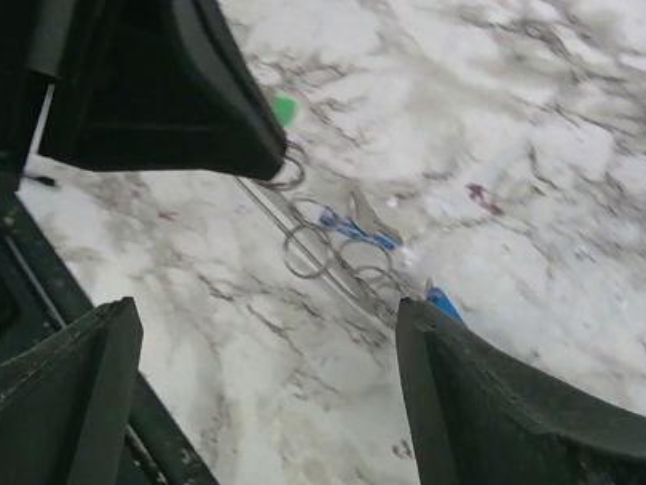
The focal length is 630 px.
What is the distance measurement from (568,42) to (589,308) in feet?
0.51

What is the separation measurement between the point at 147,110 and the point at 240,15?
290mm

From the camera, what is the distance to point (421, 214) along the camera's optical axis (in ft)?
1.14

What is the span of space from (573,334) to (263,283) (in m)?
0.17

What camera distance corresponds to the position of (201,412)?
35.1 centimetres

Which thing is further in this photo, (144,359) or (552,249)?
(144,359)

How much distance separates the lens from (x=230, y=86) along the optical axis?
0.20m

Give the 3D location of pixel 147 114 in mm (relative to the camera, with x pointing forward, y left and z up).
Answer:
(197, 56, 41)

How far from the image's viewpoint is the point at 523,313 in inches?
12.21

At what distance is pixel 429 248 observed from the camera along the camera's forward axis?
0.34m

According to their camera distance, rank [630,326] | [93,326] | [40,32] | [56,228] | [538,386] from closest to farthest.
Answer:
[538,386] → [93,326] → [40,32] → [630,326] → [56,228]

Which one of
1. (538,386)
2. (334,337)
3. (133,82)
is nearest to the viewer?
(538,386)

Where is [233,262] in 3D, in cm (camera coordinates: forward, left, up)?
(38.0, 5.5, -1.2)

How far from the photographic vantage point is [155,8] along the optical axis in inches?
6.29

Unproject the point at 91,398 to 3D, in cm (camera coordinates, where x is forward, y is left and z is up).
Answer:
(11.2, 4.2, -2.8)

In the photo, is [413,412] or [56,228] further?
[56,228]

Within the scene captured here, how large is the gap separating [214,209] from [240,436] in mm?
143

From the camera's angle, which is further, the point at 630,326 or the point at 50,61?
the point at 630,326

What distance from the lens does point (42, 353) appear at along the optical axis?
0.344 feet

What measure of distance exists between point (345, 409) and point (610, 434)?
0.26 metres

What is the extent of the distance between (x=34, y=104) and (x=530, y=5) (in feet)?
0.99

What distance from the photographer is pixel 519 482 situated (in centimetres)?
7.2

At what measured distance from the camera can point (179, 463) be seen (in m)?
0.35
